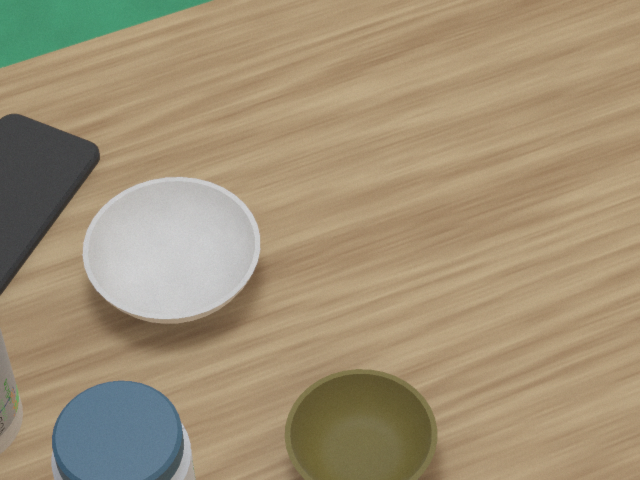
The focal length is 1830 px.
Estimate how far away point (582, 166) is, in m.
1.105
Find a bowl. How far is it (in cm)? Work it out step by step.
Location: (171, 249)
Endpoints: (83, 250), (259, 250)
Span in the image = 259 - 83 = 176 px
Real span ≈ 10.0 cm
Distance from the camera = focal length × real span / span in the image = 1830 × 10.0 / 176 = 104.0 cm
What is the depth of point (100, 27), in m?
2.053
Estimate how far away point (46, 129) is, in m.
1.121
